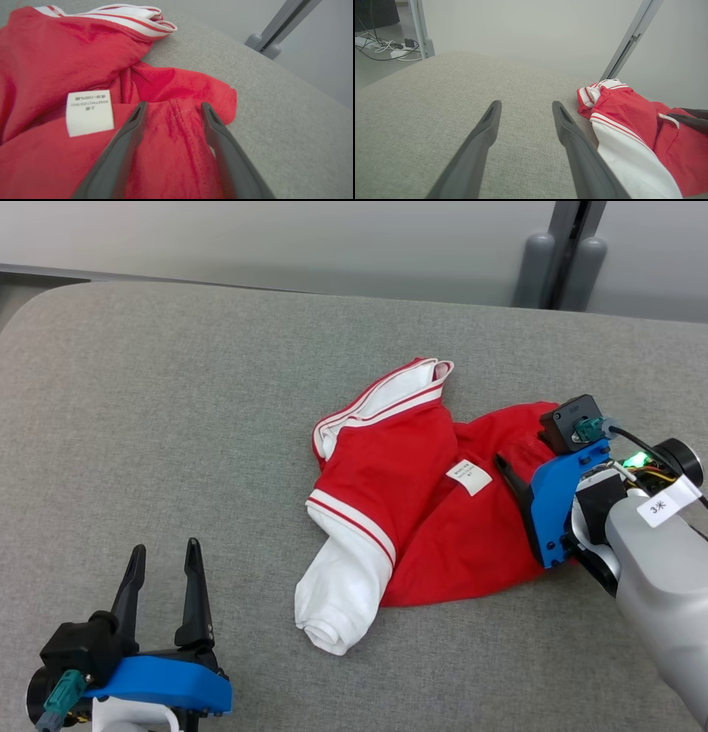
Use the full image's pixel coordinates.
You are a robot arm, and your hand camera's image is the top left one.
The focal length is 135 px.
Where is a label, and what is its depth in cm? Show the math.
Position in the image: (89, 112)
Edge pixels: (85, 91), (91, 133)
Size in pixels = sqrt((91 - 85)**2 + (133 - 91)**2) = 42 px
Physical size ~ 2.8 cm
Depth = focal length * physical size / size in pixels = 135 * 2.8 / 42 = 9.0 cm
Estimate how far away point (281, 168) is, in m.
0.126
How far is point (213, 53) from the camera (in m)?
0.195
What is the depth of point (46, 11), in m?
0.115
